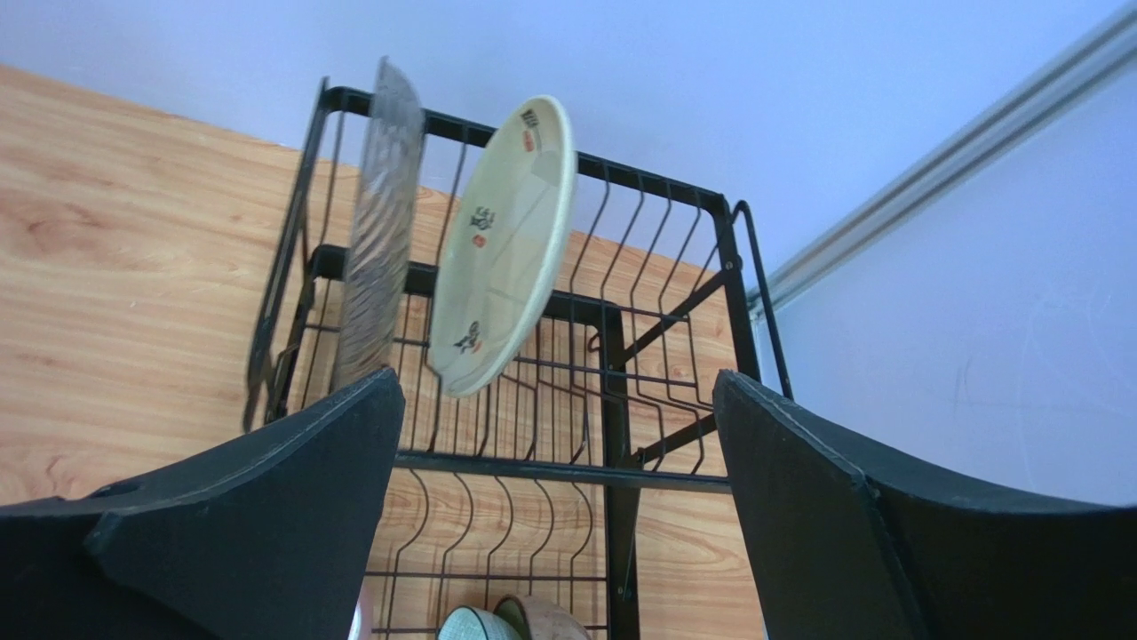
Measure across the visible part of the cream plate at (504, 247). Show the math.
Real size ≈ 14.6 cm
Edges: (459, 398), (549, 97)
Size in pixels = √((549 - 459)² + (398 - 97)²) = 314 px
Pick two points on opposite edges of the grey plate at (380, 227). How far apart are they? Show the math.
Real size ≈ 2.1 cm
Edges: (353, 224), (412, 233)
Size in pixels = √((412 - 353)² + (233 - 224)²) = 60 px
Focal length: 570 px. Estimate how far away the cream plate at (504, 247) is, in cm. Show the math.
Distance = focal length × real size / size in pixels = 570 × 14.6 / 314 = 26.5 cm
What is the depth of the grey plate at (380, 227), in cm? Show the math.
Distance = focal length × real size / size in pixels = 570 × 2.1 / 60 = 19.9 cm
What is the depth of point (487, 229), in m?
0.316
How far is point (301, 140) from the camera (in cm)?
56.8
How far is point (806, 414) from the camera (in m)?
0.108
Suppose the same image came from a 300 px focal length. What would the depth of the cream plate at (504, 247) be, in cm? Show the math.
Distance = focal length × real size / size in pixels = 300 × 14.6 / 314 = 13.9 cm
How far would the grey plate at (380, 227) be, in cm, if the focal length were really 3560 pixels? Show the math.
Distance = focal length × real size / size in pixels = 3560 × 2.1 / 60 = 124.6 cm
